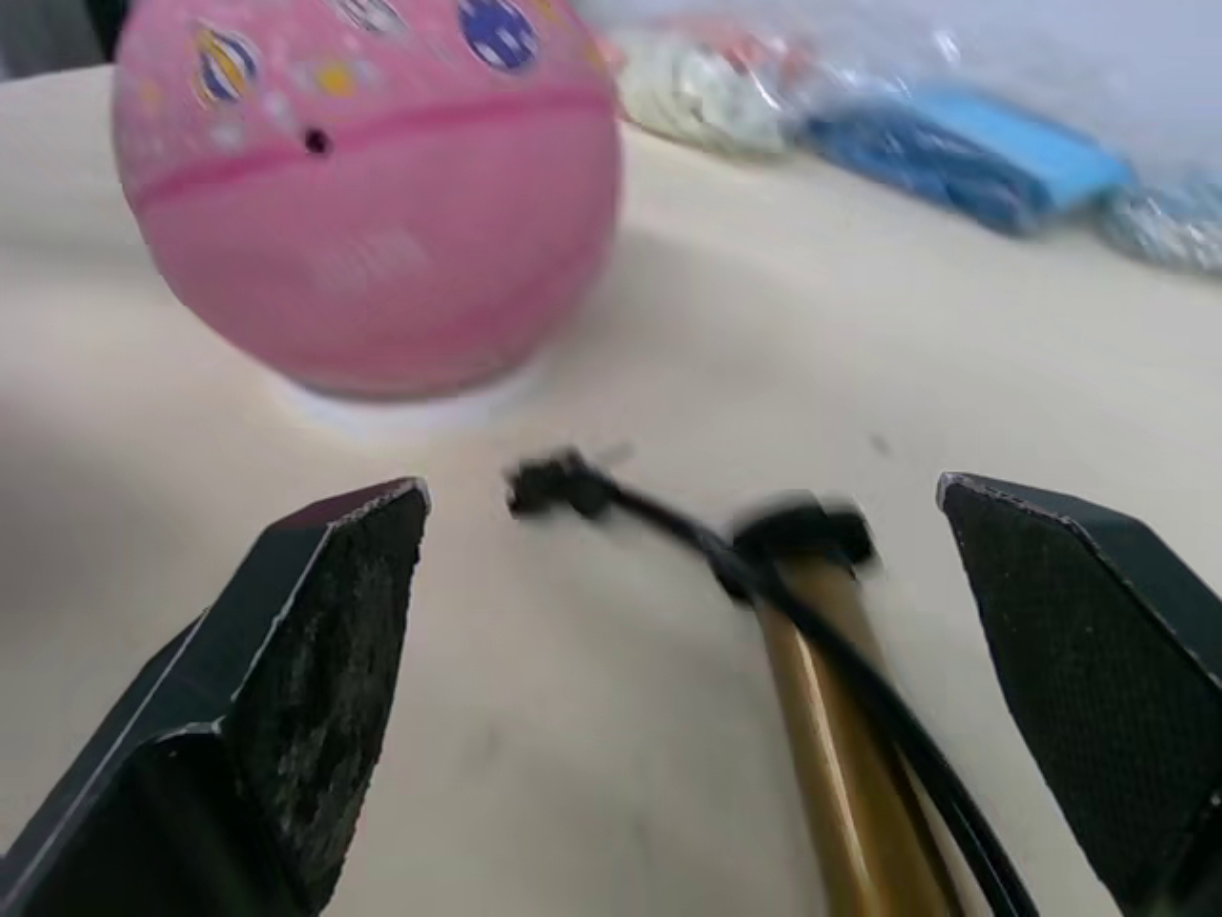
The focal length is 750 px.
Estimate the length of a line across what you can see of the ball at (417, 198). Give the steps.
Physical size ≈ 15.6 cm
Endpoints: (126, 198), (617, 198)
Apparent size = 617 - 126 = 491 px
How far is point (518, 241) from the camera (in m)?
0.237
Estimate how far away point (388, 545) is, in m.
0.088
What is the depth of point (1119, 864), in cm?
6.7
